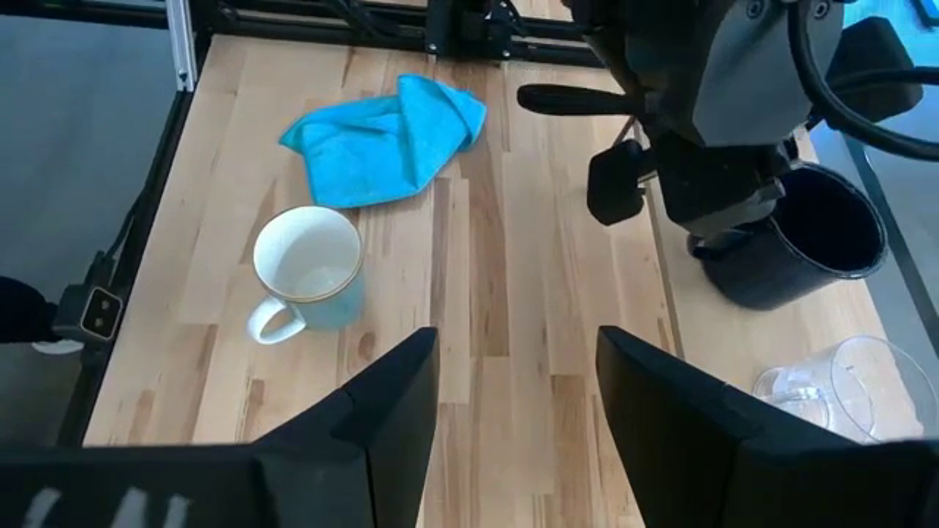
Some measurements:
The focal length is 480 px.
**Question:** How far apart are the jaw tips and the handle at <272, 305> in centimetres?
**Answer:** 36.0 cm.

**Question:** Teleop check — nudging the hand 70 cm forward, would it still be short of the black mug? Yes or no?
**Answer:** No.

**Question:** Looking down from my wrist, is the black mug off to my left? Yes or no?
**Answer:** No.

